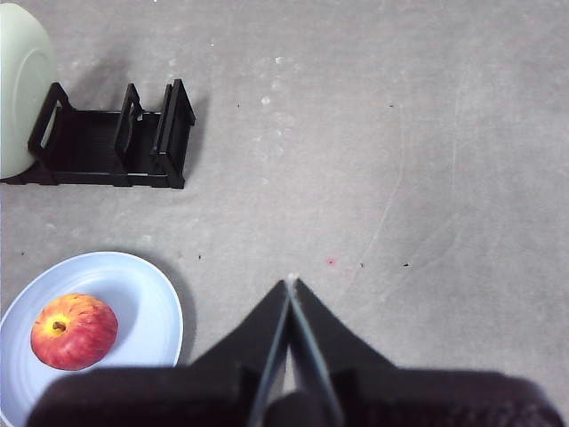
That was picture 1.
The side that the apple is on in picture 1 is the left.
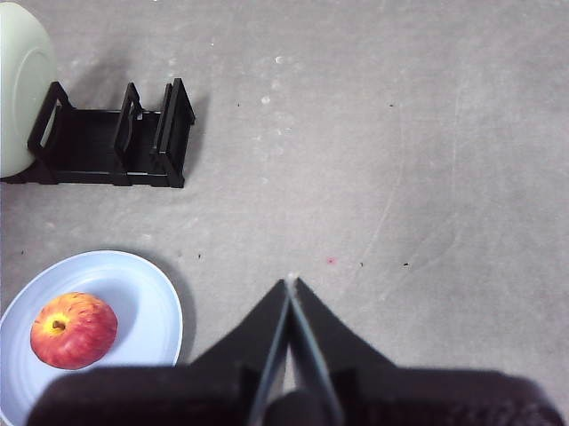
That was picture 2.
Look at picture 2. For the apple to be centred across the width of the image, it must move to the right.
